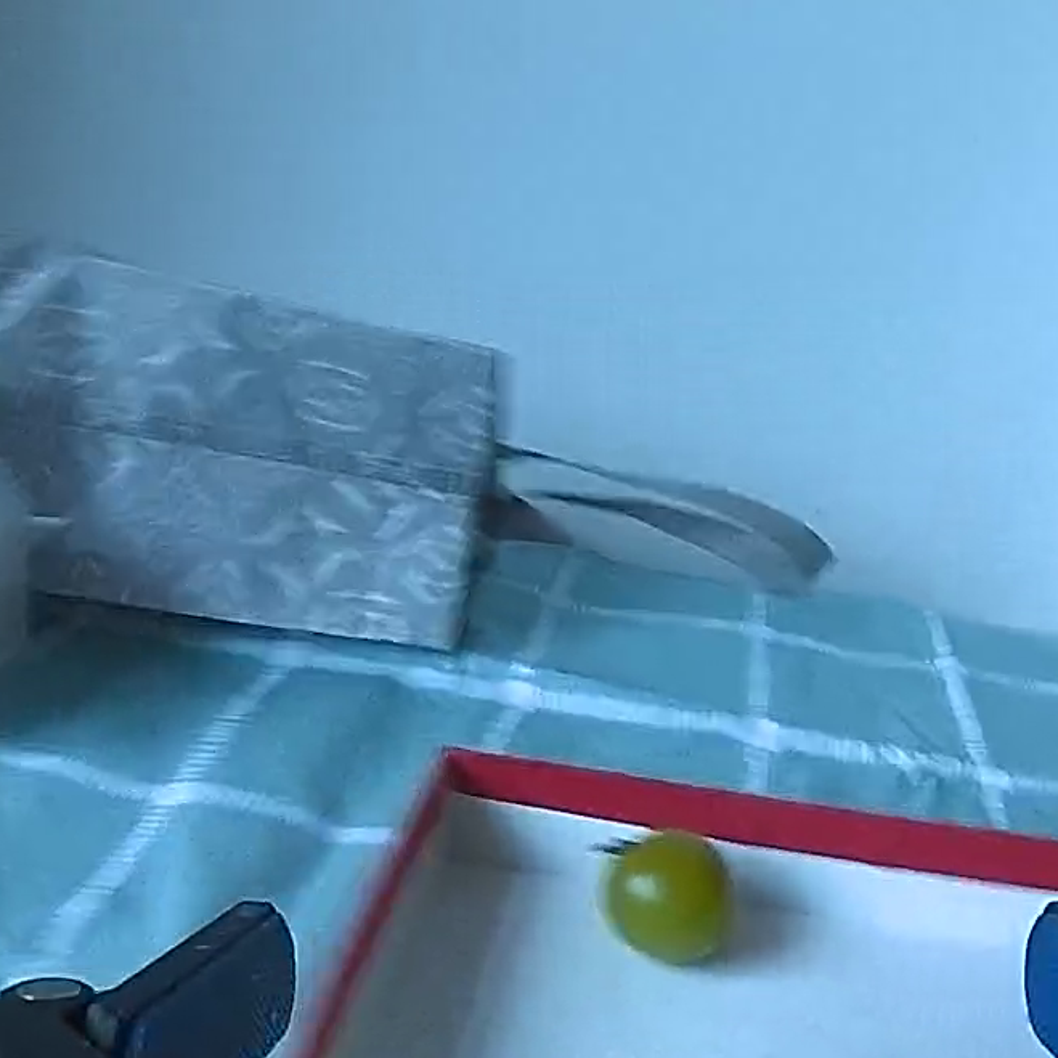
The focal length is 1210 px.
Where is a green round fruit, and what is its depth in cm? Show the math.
Position in the image: (671, 880)
Endpoints: (667, 832), (667, 960)
Size in the image = 960 - 832 = 128 px
Physical size ≈ 3.4 cm
Depth = focal length · physical size / size in the image = 1210 · 3.4 / 128 = 32.1 cm
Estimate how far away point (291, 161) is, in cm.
68.8
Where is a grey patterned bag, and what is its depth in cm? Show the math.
Position in the image: (225, 453)
Endpoints: (281, 626), (354, 323)
Size in the image = √((354 - 281)² + (626 - 323)²) = 312 px
Physical size ≈ 11.7 cm
Depth = focal length · physical size / size in the image = 1210 · 11.7 / 312 = 45.4 cm
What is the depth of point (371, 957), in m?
0.270
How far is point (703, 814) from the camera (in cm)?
34.3
